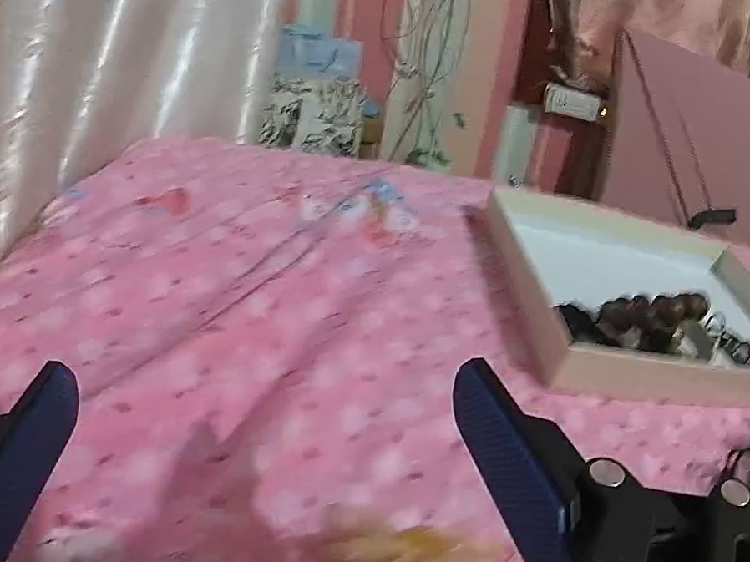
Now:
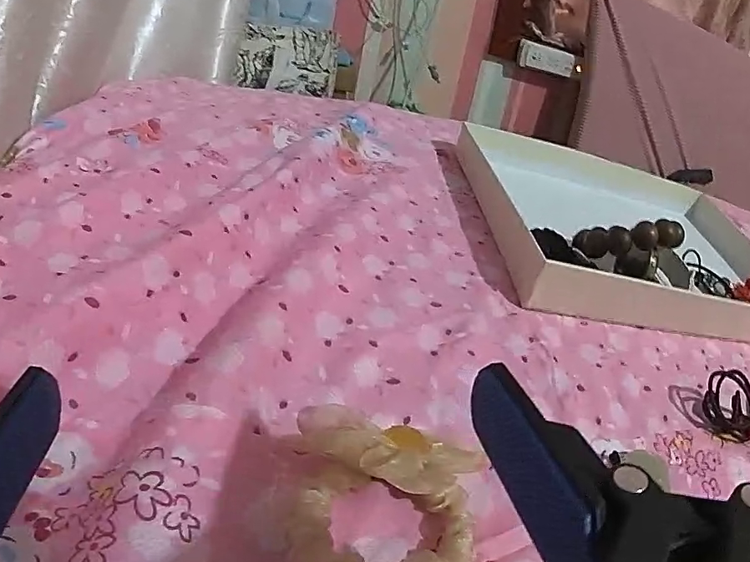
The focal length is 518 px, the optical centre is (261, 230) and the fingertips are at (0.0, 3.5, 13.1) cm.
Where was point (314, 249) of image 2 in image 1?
[341, 340]
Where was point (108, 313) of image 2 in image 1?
[138, 417]
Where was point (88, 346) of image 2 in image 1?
[119, 450]
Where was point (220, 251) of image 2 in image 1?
[247, 345]
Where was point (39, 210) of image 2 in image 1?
[67, 292]
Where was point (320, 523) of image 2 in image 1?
out of view
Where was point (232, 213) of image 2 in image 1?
[259, 303]
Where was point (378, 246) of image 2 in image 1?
[405, 330]
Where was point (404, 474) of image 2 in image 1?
out of view
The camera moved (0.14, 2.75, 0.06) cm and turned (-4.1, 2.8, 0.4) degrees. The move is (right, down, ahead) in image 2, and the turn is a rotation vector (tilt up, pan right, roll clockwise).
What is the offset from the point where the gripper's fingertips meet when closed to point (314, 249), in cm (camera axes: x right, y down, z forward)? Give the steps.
Same point in image 1: (341, 340)
Lens distortion: small
With the camera's turn undone = (341, 340) rotated by (4.1, -2.8, -0.4) degrees = (315, 301)
Disparity in y = 301 - 249 = 52 px
Pixels from centre = 301 - 230 = 71 px
Depth = (focal length * move down - pixels from centre * move ahead) / disparity = (518 * 2.75 - 71 * 0.06) / 52 = (1424.5 - 4.26) / 52 = 1420.24 / 52 = 27.3 cm
Right of the camera = (x - centre x) * depth / focal length = (314 - 261) * 27.3 / 518 = 2.8 cm
Down from the camera = (y - centre y) * depth / focal length = (249 - 230) * 27.3 / 518 = 1.0 cm
Offset = (right, down, depth) - fingertips = (2.8, 1.0, 27.3) - (0.0, 3.5, 13.1) = (2.8, -2.5, 14.2) cm
Between the fingers? no
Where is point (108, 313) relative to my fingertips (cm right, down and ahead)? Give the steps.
Same point in image 1: (138, 417)
Lens distortion: too large to triangulate
Depth: about 18.9 cm
Right of the camera: about -5.8 cm
Down from the camera: about 3.2 cm
Offset = (right, down, depth) - fingertips = (-5.8, 3.2, 18.9) - (0.0, 3.5, 13.1) = (-5.8, -0.3, 5.8) cm
Between the fingers? no
